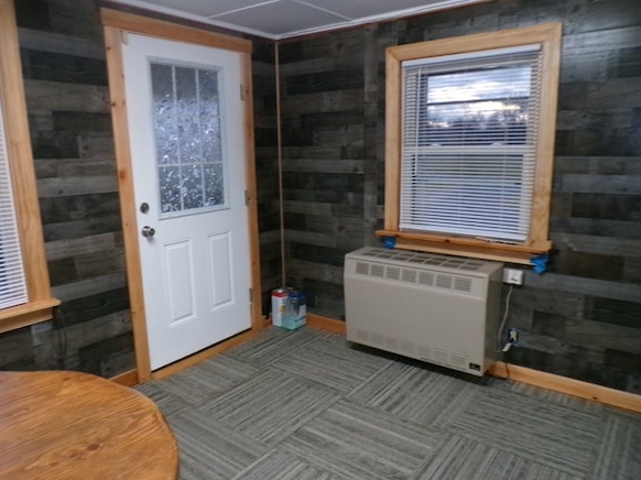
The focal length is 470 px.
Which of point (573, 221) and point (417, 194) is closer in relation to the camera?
point (573, 221)

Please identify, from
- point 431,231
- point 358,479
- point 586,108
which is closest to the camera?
point 358,479

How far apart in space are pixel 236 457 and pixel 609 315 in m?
2.15

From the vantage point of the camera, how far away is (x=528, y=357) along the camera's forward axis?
2939 mm

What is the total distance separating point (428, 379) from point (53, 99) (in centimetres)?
270

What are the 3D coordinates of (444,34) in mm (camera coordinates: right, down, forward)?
(761, -1263, 2937)

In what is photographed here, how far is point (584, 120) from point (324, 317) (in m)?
2.26

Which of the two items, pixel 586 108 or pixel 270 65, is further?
pixel 270 65

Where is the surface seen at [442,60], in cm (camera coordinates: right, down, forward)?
(76, -112, 297)

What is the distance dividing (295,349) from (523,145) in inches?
80.5

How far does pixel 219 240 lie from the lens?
3415mm

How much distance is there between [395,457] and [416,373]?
881 millimetres

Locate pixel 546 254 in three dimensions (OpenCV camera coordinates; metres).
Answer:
(1.31, 0.09, 2.76)

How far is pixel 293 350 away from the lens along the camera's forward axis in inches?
136

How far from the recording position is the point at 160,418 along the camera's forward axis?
4.09ft

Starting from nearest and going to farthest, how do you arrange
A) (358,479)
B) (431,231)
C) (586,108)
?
(358,479) < (586,108) < (431,231)

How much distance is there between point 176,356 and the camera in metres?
3.19

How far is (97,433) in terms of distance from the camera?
1.18 meters

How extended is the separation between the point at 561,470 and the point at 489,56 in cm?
223

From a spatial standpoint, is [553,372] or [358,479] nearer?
[358,479]

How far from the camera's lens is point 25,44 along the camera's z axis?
7.49 ft

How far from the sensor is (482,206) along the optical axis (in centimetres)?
299

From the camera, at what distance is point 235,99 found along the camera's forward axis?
3.37 meters
